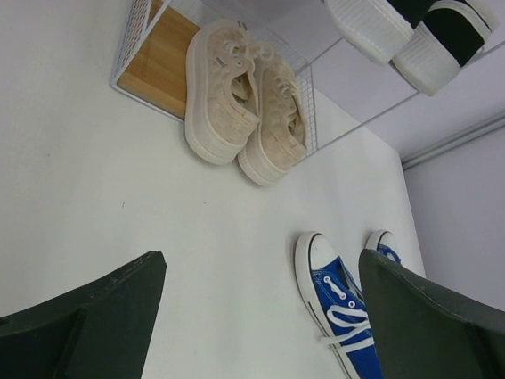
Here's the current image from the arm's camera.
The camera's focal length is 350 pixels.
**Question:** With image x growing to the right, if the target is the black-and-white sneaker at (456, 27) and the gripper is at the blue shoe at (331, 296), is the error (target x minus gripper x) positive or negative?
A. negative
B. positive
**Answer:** B. positive

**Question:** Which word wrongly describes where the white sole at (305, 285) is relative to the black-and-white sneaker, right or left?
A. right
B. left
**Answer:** A. right

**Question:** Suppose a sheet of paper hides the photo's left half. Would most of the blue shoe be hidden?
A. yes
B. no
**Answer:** B. no

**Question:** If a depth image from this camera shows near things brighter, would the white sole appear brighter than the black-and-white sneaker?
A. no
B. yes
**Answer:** A. no

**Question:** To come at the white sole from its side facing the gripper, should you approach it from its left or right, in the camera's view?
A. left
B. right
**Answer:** A. left

